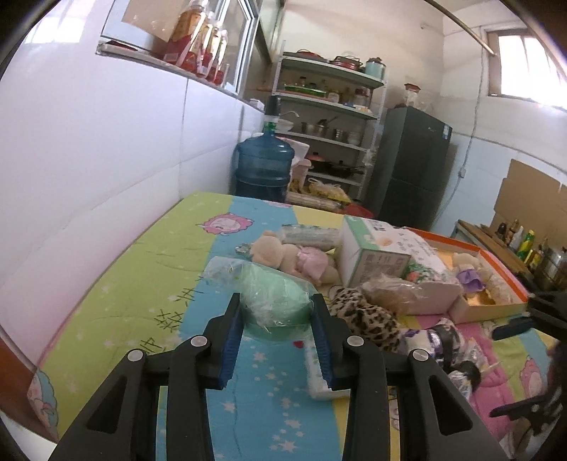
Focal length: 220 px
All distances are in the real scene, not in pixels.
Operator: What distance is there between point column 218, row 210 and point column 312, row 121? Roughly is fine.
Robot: 2.00m
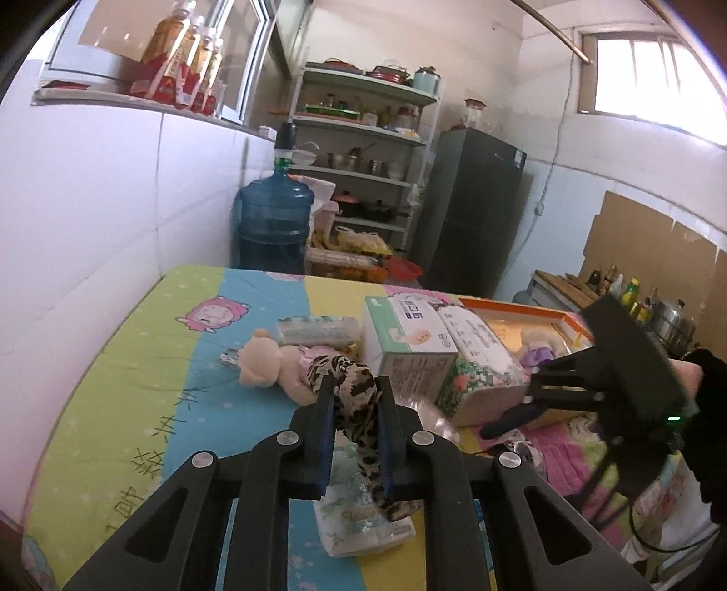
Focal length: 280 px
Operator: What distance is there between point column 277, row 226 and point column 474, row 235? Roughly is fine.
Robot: 1.56m
